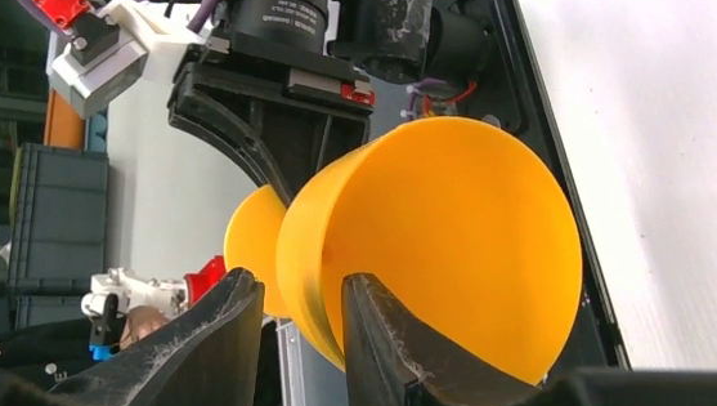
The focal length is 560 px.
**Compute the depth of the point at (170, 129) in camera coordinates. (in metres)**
2.442 metres or so.

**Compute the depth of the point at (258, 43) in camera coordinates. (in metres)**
It's about 0.268 metres away.

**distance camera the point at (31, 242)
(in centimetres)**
Roughly 195.2 centimetres.

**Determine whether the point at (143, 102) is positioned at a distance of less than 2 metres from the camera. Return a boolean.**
False

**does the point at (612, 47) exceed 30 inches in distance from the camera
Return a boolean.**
False

